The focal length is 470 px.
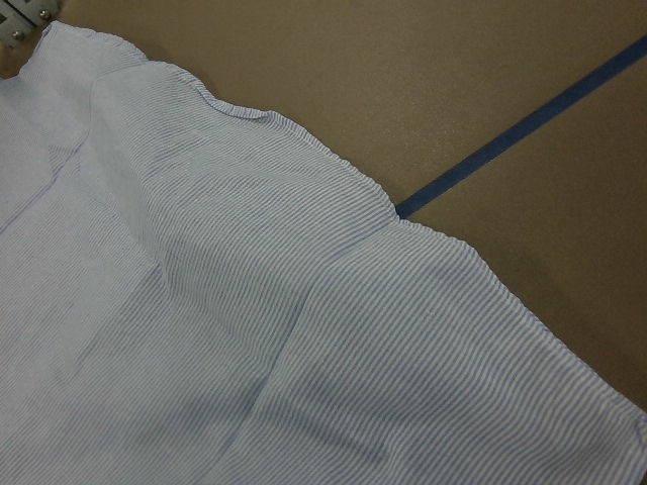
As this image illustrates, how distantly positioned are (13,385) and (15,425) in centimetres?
2.8

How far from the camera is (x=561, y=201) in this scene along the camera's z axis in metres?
0.244

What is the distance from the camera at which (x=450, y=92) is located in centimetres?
28.6

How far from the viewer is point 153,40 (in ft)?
1.305

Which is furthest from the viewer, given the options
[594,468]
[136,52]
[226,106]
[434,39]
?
[136,52]

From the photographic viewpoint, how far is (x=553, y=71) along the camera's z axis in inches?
10.63

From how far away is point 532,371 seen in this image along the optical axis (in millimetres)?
218

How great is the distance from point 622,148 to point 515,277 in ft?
0.292

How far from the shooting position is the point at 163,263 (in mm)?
300

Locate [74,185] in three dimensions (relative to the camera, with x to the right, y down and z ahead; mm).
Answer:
(-197, -44, 367)

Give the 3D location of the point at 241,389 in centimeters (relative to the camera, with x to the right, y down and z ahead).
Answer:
(-4.6, 8.1, 25.5)

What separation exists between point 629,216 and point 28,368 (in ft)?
1.225

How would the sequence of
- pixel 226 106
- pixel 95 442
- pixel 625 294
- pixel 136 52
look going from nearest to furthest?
pixel 625 294, pixel 95 442, pixel 226 106, pixel 136 52

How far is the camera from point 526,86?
0.894 feet

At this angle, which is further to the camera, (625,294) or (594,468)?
(625,294)

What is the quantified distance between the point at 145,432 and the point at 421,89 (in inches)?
10.38

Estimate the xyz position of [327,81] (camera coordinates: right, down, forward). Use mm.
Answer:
(2, -109, 320)

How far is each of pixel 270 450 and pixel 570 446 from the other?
0.463ft

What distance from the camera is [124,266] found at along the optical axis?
0.318 meters

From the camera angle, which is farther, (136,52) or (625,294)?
(136,52)

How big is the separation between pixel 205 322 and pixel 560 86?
0.812 ft

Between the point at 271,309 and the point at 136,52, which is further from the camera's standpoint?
the point at 136,52

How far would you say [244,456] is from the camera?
9.59 inches
